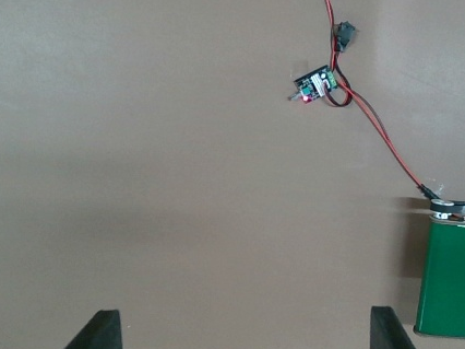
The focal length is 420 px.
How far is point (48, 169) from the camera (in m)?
0.58
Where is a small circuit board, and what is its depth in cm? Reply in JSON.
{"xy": [319, 82], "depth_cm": 56.9}
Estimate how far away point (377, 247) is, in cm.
60.9
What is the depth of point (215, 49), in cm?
57.0
